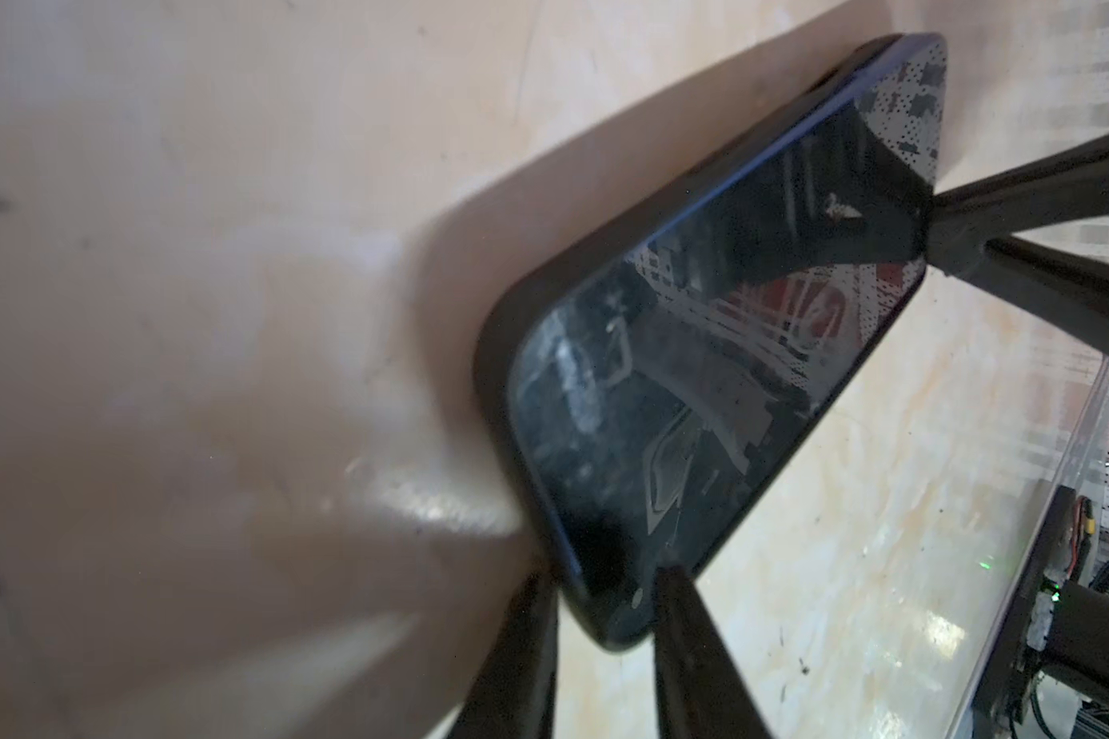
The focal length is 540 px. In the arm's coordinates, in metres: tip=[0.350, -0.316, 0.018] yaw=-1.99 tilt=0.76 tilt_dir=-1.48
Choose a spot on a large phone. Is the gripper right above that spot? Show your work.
Large phone: at (667, 355)
Spot straight below the gripper: (601, 604)
Offset right in the image ≈ 0.011 m
Offset up in the image ≈ 0.040 m
Image right, in the arm's axes = (cos(yaw), sin(yaw)) = (cos(-1.99), sin(-1.99)) = (-0.407, -0.913)
Image up, in the arm's axes = (-sin(yaw), cos(yaw)) = (0.913, -0.407)
Move = offset right × image right + offset up × image up = 0.011 × (-0.407, -0.913) + 0.040 × (0.913, -0.407) = (0.032, -0.026) m
Goal = tip + move = (0.350, -0.316) + (0.032, -0.026) = (0.382, -0.342) m
Distance to move = √(0.032² + (-0.026)²) = 0.041 m
Lined up (within 0.02 m)? 0.041 ≥ 0.02, so no
